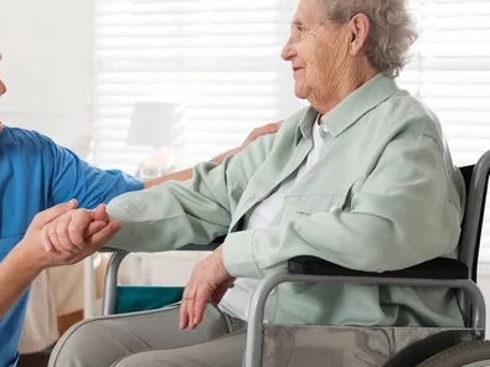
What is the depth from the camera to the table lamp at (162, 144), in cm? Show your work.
Opposite edges: (149, 101), (149, 179)
Actual size parallel to the image plane ≈ 31.0 cm
Size in pixels = 179 - 101 = 78 px
Focal length ≈ 910 px
Depth = focal length * actual size / size in pixels = 910 * 31.0 / 78 = 361.7 cm
